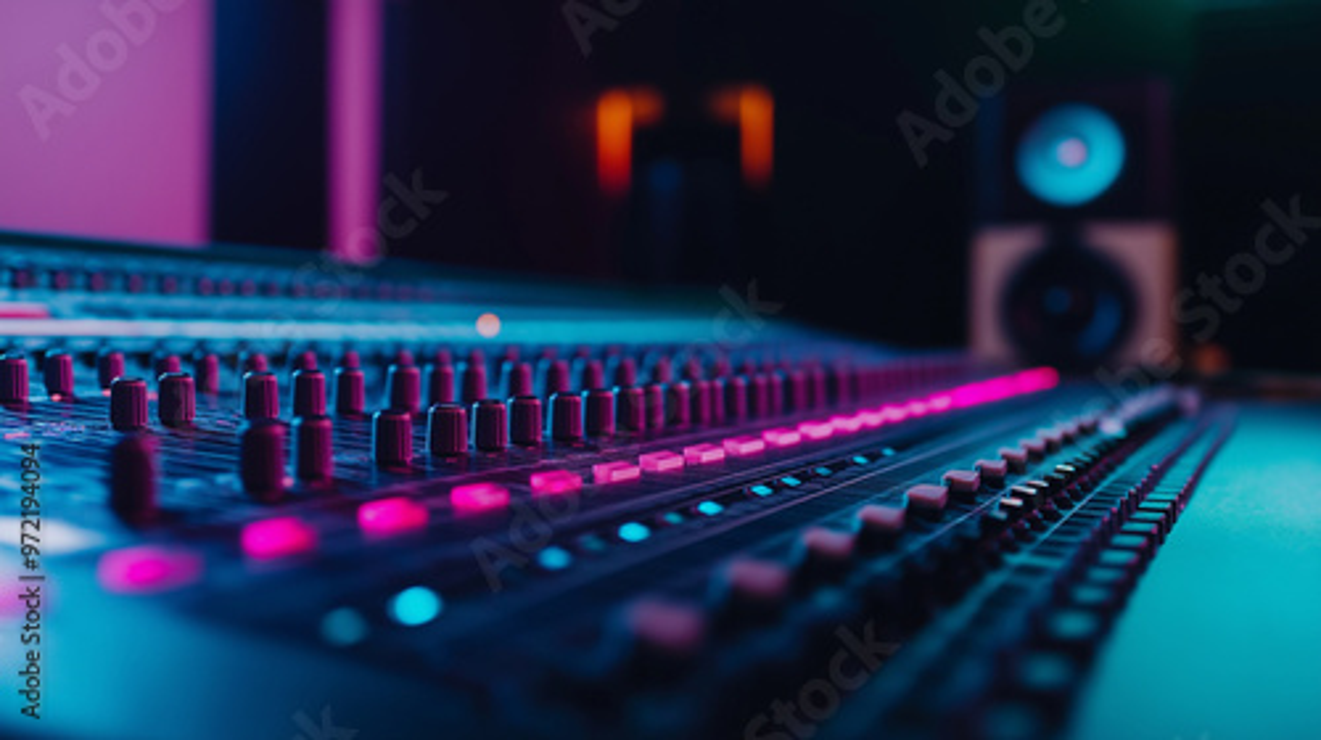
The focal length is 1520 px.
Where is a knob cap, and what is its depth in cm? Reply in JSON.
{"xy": [133, 479], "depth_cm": 29.5}
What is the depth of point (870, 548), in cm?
31.1
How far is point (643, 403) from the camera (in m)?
0.403
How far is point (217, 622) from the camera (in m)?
0.267
